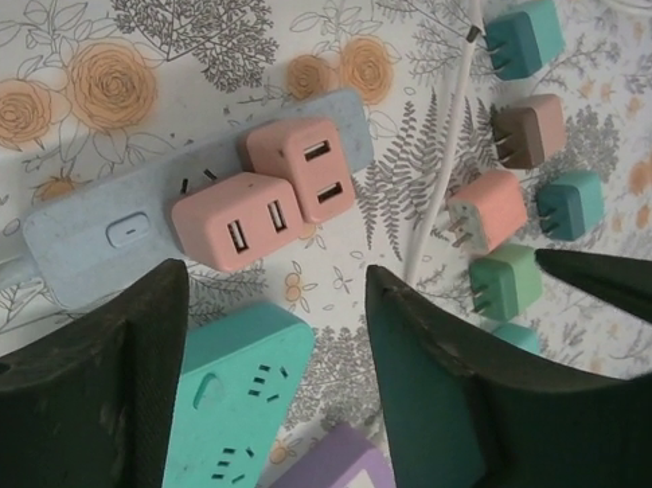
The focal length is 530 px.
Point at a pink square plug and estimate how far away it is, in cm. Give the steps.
Pixel: (276, 196)
Edge pixels: (182, 247), (293, 194)
Apparent size = sqrt((293 - 182)^2 + (247 - 194)^2) = 123 px
Real size: about 5.0 cm
Distance = focal length * real size / apparent size = 530 * 5.0 / 123 = 21.5 cm
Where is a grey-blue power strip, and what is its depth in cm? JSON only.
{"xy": [102, 244], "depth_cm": 21.7}
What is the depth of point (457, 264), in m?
0.366
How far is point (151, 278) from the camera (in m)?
0.129
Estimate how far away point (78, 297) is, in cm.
21.4
